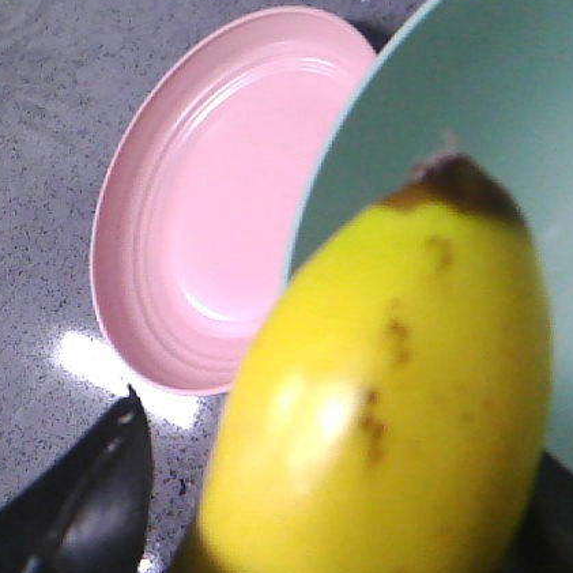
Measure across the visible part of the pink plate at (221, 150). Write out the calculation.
Physical size ≈ 19.1 cm
Edge pixels: (137, 369), (284, 7)
Size in pixels = √((284 - 137)² + (369 - 7)²) = 391 px
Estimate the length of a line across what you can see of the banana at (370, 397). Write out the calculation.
Physical size ≈ 3.6 cm
Edge pixels: (247, 353), (538, 459)
Size in pixels = √((538 - 247)² + (459 - 353)²) = 310 px
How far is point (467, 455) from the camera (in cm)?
6.8
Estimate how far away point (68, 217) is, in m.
0.46
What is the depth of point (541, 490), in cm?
7.9
